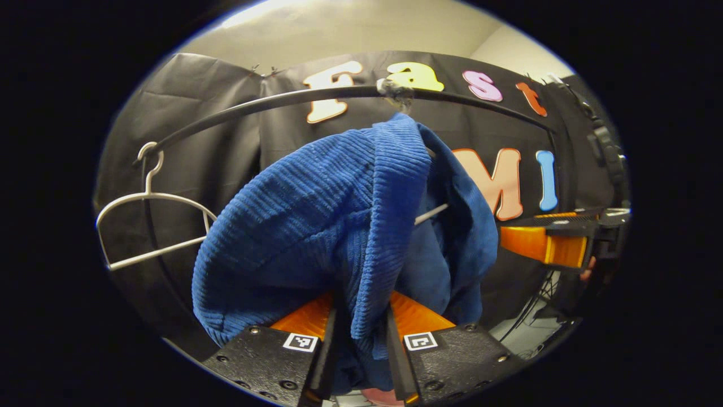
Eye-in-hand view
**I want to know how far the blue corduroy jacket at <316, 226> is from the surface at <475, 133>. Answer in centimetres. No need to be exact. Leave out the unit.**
66

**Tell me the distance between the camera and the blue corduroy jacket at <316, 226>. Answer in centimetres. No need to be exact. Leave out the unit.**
9

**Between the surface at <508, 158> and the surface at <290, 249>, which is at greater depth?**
surface at <508, 158>

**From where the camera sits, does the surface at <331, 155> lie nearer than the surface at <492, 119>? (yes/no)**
Yes.

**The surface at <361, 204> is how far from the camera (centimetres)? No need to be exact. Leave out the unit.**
9

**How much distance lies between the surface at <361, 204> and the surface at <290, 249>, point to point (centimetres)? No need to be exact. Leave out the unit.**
4

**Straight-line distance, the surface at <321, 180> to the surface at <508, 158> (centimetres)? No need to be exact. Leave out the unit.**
70

